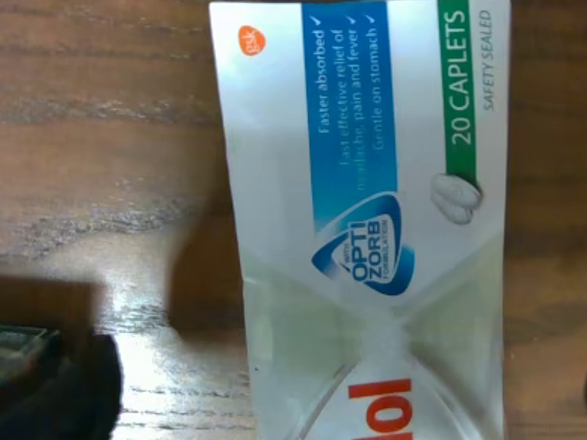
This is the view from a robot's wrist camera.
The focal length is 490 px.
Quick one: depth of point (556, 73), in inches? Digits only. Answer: 4.1
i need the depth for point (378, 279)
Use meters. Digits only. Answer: 0.082
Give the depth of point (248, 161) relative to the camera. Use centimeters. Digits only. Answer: 8.1
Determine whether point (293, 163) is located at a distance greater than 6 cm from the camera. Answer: yes
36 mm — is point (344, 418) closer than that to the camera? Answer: no
